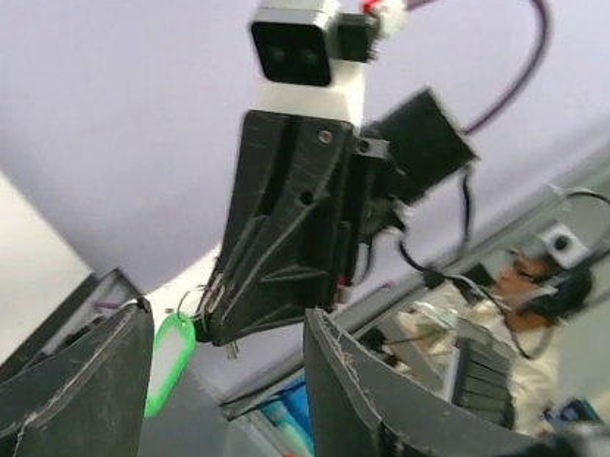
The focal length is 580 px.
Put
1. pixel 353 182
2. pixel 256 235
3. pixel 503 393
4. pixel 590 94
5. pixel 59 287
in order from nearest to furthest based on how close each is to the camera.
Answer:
pixel 256 235 → pixel 353 182 → pixel 59 287 → pixel 590 94 → pixel 503 393

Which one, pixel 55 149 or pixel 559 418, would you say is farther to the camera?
pixel 559 418

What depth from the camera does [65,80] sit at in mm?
819

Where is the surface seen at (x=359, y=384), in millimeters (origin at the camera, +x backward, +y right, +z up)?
(-93, 9, -25)

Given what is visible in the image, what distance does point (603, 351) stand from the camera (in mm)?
3318

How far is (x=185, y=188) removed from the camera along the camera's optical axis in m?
0.862

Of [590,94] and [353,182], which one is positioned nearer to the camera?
[353,182]

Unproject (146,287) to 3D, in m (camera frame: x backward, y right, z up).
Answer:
(-0.908, -0.256, -0.094)

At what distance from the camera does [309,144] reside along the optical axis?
284 millimetres

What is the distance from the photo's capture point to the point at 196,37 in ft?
2.628

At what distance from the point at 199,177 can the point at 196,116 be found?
0.089 metres

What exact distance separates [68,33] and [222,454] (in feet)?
2.164

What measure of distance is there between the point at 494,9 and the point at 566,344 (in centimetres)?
316.2

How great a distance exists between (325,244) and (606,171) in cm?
64.5

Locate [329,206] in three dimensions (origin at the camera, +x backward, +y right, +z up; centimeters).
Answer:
(-29.1, 1.2, 1.1)

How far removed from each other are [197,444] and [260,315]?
628mm

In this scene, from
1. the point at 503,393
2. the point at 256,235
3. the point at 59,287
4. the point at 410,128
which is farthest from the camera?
the point at 503,393

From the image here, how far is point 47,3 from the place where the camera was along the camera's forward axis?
2.592 ft

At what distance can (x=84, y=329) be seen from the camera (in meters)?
0.746

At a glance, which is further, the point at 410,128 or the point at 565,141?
the point at 565,141

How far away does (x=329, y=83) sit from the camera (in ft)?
0.994

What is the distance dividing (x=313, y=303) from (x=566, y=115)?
65.2 centimetres

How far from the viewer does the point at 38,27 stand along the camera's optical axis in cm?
79.9
